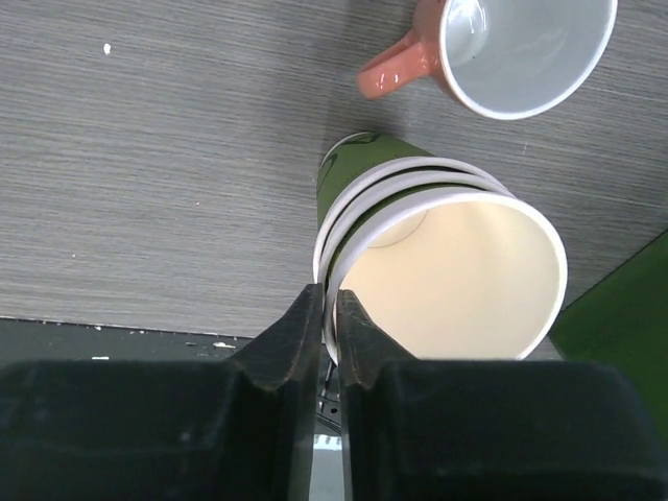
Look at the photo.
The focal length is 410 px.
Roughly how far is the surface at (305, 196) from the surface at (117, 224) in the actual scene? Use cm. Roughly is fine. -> Roughly 12 cm in a straight line.
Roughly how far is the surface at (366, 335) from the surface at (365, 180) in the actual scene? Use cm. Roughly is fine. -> Roughly 7 cm in a straight line.
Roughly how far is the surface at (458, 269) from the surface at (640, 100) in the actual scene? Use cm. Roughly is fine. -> Roughly 19 cm in a straight line.
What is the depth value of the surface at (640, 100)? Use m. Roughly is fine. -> 0.26 m or so.
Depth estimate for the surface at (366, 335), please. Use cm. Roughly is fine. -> I'd say 10 cm.
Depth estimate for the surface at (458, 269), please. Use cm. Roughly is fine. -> The camera is 18 cm from the surface at (458, 269).
